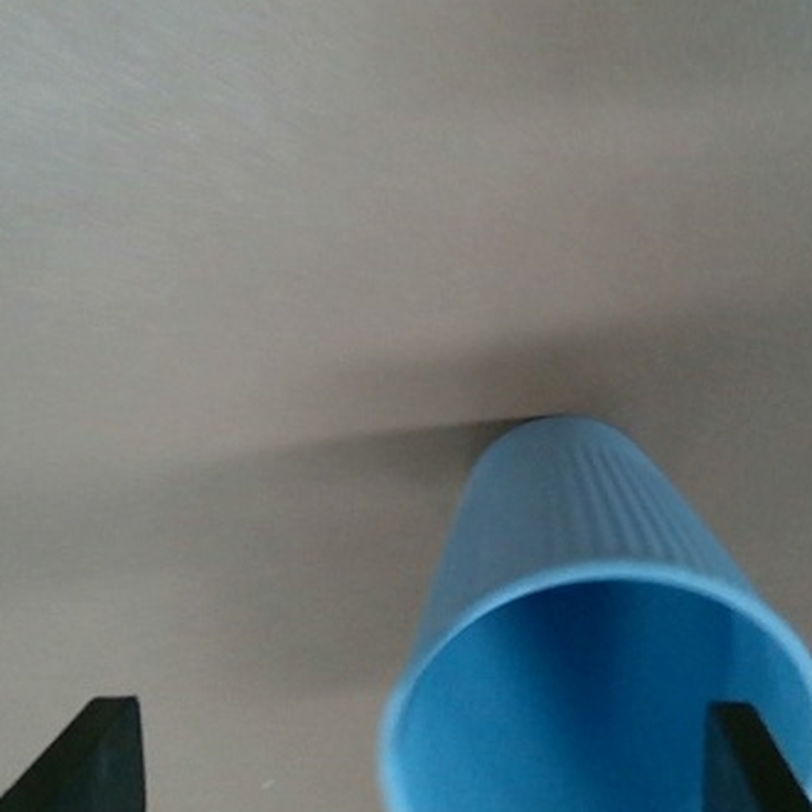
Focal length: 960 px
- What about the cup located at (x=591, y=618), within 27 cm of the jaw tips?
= Yes.
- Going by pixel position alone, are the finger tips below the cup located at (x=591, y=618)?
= Yes.
